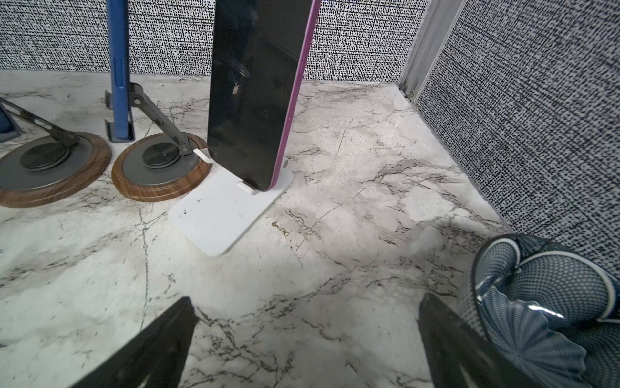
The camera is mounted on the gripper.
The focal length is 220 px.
quick one: x, y, z of the blue phone from the camera in centimeters? axes x right, y down, z forward.
(-11.0, -6.7, 13.1)
